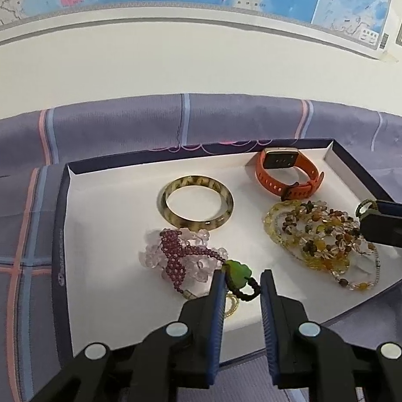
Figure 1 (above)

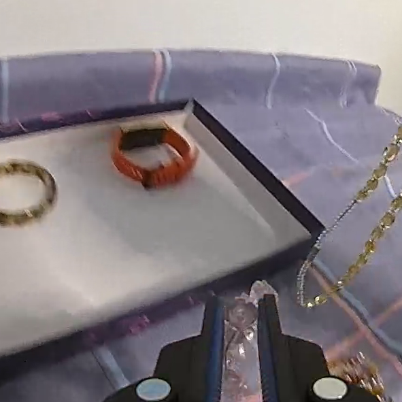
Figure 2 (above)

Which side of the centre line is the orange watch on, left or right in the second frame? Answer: Left.
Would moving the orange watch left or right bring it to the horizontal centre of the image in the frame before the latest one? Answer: Left.
